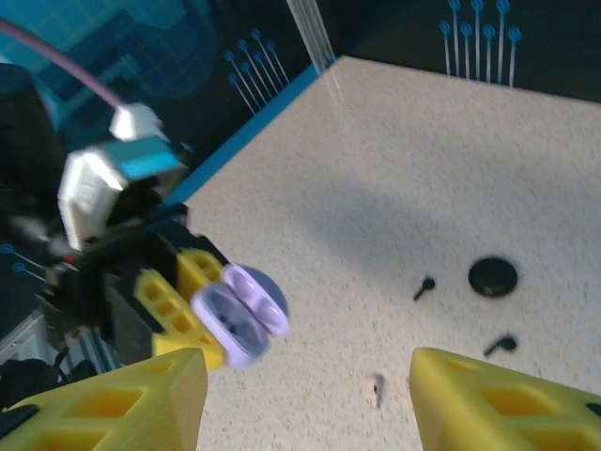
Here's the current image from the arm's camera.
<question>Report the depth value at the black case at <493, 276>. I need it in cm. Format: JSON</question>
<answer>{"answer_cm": 39.6}</answer>
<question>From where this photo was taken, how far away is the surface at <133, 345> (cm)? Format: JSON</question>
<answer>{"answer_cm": 19.8}</answer>
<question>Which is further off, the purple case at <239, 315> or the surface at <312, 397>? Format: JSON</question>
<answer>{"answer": "surface at <312, 397>"}</answer>
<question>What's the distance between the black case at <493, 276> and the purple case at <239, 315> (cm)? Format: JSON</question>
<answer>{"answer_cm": 31.0}</answer>
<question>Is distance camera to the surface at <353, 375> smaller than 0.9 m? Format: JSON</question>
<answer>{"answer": true}</answer>
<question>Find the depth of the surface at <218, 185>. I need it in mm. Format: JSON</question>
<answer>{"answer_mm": 715}</answer>
